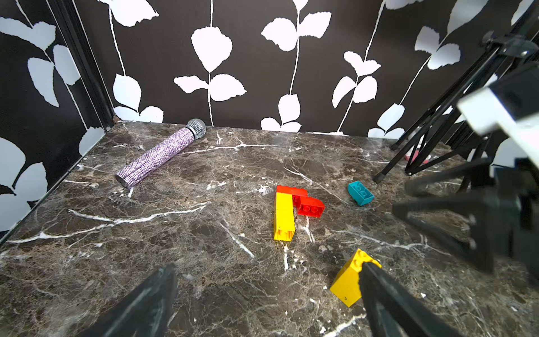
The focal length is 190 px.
Looking at the front of a transparency of this image, is the microphone on the right or left of the yellow brick at 345,287?
1: right
2: left
2
Between the microphone and the image centre, which has the smaller pixel x-coordinate, the object or the centre?
1: the centre
2: the object
2
If a left-to-right scan line sweeps across the photo, does it pass the gripper after or before the yellow brick at 345,287?
1: before
2: after
1
